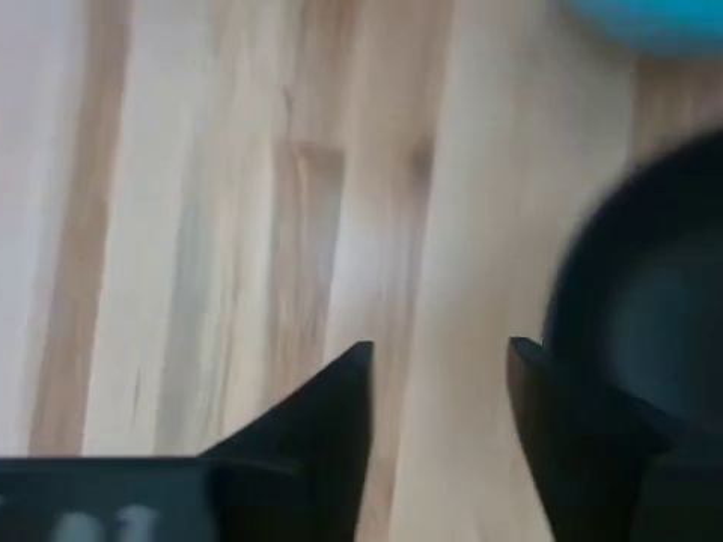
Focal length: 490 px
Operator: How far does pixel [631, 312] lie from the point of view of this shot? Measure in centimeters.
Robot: About 19.9 cm from the camera.
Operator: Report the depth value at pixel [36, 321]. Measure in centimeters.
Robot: About 28.4 cm from the camera.
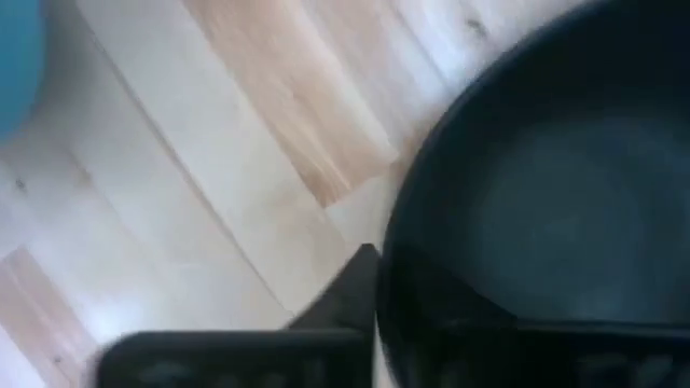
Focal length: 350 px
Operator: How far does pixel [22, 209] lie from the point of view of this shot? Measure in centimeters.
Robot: About 17.5 cm from the camera.
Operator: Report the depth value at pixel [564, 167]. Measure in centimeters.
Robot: About 13.8 cm from the camera.
